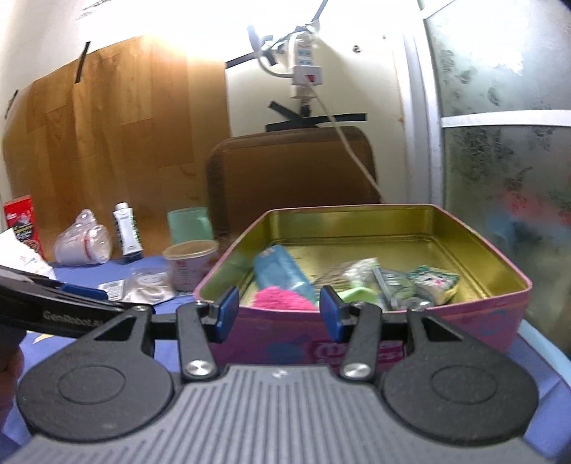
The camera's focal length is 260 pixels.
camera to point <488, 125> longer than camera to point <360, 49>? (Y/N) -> N
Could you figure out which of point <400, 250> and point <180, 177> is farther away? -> point <180, 177>
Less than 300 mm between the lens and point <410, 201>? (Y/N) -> N
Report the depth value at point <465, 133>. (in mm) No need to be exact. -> 408
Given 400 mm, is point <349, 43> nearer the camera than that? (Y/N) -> N
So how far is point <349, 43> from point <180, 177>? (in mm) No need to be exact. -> 514
